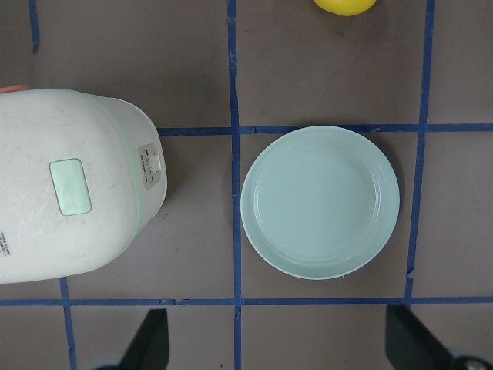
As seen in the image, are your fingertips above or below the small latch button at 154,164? below
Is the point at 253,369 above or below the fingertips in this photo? below
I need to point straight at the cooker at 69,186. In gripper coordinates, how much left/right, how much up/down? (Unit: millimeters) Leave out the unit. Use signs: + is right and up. (-156, 46)
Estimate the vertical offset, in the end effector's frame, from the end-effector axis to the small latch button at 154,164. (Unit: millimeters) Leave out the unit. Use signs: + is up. 59
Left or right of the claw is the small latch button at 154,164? left
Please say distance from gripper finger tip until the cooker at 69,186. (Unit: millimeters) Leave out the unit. 209
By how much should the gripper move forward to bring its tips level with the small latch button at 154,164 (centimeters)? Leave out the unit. 23.3
